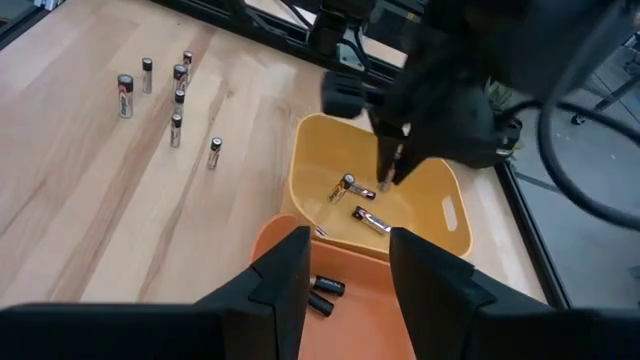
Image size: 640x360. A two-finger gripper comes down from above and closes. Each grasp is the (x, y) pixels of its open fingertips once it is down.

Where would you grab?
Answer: [[364, 243], [370, 204]]

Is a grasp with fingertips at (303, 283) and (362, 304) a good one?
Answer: No

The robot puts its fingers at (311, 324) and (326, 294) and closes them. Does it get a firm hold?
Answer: No

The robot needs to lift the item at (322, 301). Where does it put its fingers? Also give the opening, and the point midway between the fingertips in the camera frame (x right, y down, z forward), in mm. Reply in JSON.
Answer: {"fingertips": [[289, 295], [348, 320]], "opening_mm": 62, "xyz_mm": [-2, 119, 305]}

